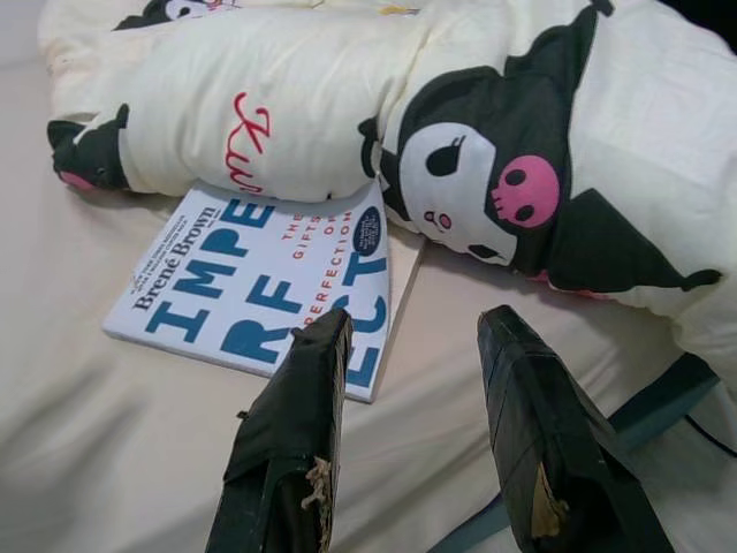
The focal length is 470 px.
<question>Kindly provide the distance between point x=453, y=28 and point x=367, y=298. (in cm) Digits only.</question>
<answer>18.2</answer>
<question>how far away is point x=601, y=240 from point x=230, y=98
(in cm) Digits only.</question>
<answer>25.5</answer>
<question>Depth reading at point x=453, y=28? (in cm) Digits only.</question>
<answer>30.0</answer>
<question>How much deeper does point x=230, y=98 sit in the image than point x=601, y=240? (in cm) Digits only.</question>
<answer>7.7</answer>
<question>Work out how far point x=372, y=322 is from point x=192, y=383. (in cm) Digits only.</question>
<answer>12.0</answer>
